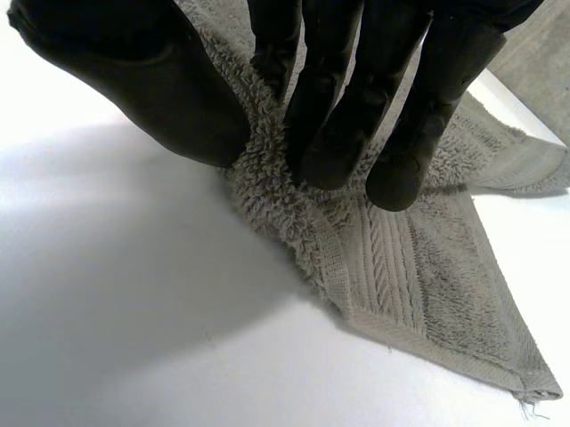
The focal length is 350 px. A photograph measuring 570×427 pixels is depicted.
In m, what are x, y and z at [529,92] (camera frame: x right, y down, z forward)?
(0.427, -0.203, 0.599)

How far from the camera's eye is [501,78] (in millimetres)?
623

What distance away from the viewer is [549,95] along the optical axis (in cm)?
58.0

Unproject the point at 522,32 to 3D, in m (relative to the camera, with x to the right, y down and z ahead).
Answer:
(0.409, -0.304, 0.591)

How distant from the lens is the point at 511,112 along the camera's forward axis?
518 mm

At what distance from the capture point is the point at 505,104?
53.2 cm

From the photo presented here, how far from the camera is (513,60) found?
608mm

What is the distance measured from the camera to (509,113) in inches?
19.93

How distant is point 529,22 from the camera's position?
583mm

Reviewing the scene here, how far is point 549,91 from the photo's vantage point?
579 millimetres

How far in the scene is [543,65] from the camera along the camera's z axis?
0.579 m
